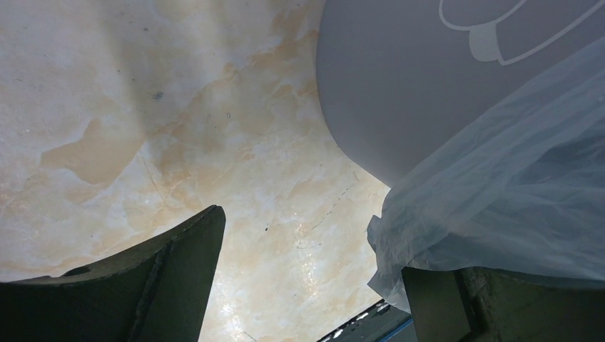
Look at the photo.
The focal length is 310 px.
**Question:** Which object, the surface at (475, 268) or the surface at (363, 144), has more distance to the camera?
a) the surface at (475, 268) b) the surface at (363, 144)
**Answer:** b

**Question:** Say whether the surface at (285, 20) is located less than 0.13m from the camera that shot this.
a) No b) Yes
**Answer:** a

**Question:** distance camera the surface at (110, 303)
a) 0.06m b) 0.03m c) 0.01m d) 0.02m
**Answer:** a

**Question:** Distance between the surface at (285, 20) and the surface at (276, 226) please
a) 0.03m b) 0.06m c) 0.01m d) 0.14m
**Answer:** d

